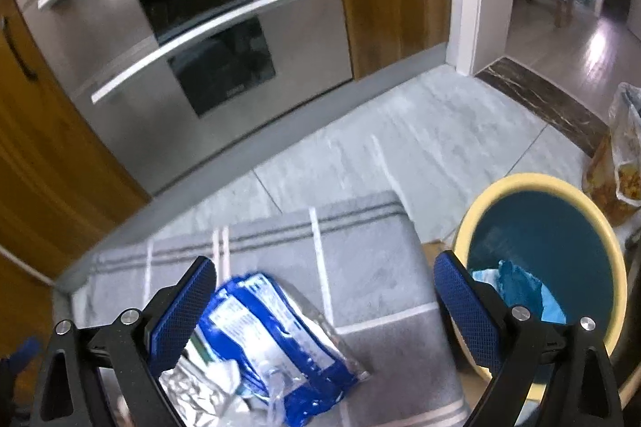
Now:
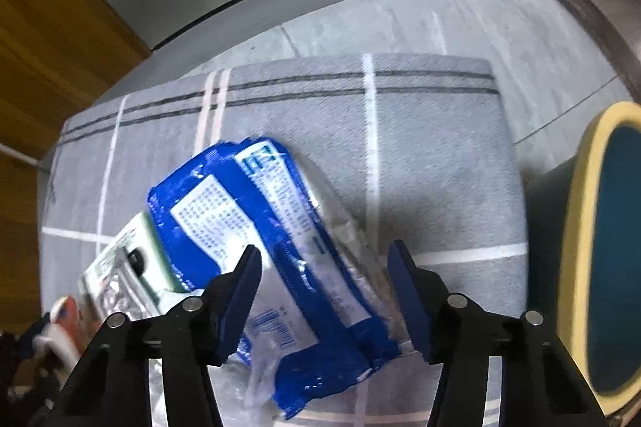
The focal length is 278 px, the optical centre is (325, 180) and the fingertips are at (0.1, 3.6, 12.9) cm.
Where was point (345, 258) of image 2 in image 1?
[314, 331]
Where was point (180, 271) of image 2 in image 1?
[218, 352]
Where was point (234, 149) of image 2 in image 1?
[242, 280]
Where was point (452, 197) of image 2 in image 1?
[375, 287]
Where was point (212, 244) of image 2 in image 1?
[236, 334]
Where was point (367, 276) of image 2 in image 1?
[329, 339]
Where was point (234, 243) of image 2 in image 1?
[249, 331]
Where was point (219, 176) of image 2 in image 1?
[237, 296]
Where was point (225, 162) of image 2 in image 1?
[239, 288]
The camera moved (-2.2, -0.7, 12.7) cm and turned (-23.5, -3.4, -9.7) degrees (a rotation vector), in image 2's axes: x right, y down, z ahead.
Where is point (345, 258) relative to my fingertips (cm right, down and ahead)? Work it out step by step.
Match in image 1: (314, 331)
Lens distortion: too large to triangulate
Depth by eye ≈ 13.7 cm
Right of the camera ≈ 1.0 cm
Down from the camera ≈ 4.0 cm
Offset = (right, down, depth) − fingertips = (1.0, 4.0, 13.7) − (0.1, 3.6, 12.9) = (0.9, 0.4, 0.8) cm
If I closed now, would that point be between the fingertips? maybe
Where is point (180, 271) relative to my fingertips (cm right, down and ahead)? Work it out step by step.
Match in image 1: (218, 352)
Lens distortion: too large to triangulate
Depth by eye ≈ 14.8 cm
Right of the camera ≈ -9.0 cm
Down from the camera ≈ 5.6 cm
Offset = (right, down, depth) − fingertips = (-9.0, 5.6, 14.8) − (0.1, 3.6, 12.9) = (-9.1, 2.0, 1.9) cm
If I closed now, would that point be between the fingertips? no
